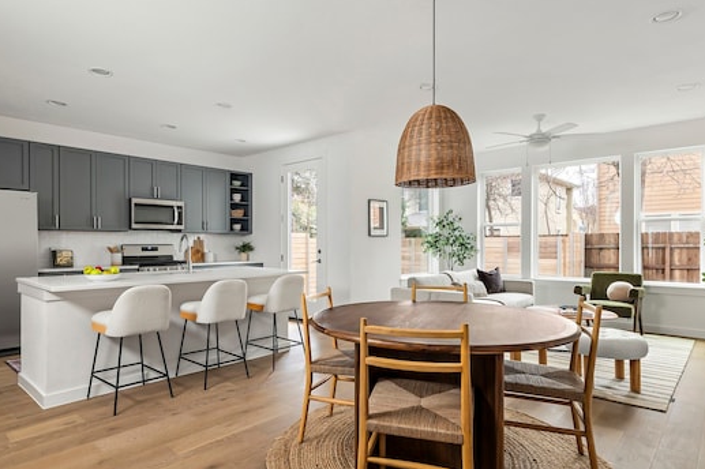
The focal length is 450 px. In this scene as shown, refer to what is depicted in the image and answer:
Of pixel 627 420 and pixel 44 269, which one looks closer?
pixel 627 420

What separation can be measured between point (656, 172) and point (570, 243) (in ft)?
4.59

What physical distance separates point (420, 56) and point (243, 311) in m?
2.49

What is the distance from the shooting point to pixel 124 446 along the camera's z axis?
2500mm

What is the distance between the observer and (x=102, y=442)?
8.35ft

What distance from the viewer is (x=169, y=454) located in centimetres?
242

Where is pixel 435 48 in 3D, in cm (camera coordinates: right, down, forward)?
(61, -138, 333)

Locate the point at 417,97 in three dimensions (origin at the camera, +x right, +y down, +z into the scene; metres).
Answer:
(0.64, -1.36, 4.45)

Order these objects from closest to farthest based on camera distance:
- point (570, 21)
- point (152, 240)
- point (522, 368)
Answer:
point (522, 368) → point (570, 21) → point (152, 240)

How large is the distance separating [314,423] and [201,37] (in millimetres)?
2737

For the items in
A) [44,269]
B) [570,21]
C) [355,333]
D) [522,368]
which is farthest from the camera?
[44,269]

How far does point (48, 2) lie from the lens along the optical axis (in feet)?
8.47

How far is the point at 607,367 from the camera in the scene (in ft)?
13.6

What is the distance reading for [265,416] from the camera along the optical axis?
2961 millimetres

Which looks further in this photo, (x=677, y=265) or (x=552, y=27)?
(x=677, y=265)

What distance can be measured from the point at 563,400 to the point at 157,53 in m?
3.53

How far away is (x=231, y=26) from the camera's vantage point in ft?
9.66

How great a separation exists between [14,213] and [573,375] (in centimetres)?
528

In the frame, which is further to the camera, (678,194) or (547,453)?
(678,194)

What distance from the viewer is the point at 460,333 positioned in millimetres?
1687

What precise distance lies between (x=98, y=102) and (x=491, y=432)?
4.60 m

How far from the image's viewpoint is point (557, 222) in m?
6.84

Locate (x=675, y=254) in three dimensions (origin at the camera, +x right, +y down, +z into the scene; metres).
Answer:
(4.09, 0.25, 5.85)
